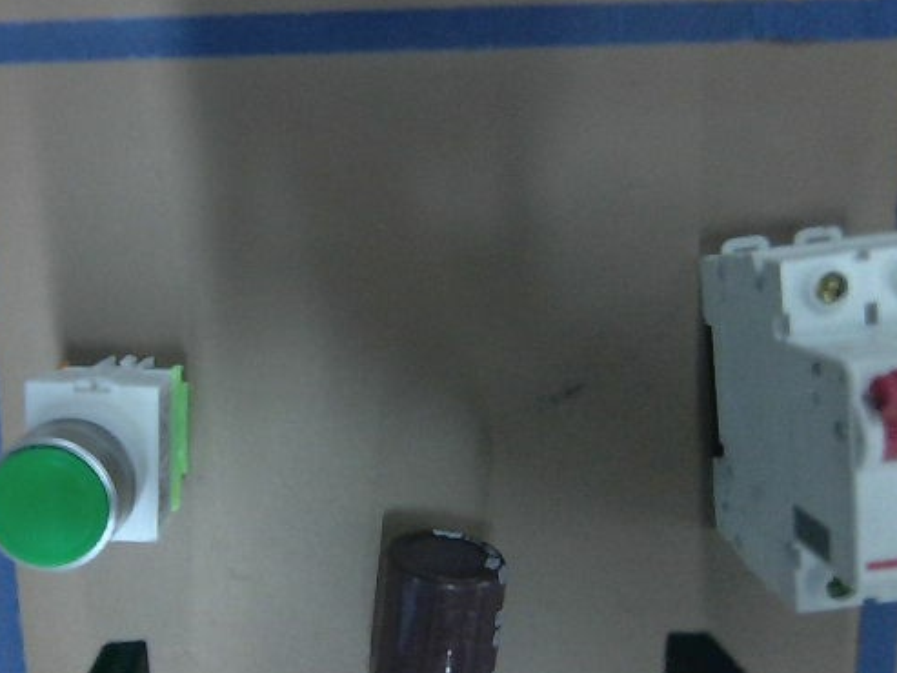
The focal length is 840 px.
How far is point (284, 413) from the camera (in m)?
0.22
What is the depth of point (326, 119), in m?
0.20
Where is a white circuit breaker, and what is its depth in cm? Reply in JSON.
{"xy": [808, 315], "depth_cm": 16.7}
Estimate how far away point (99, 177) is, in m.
0.21
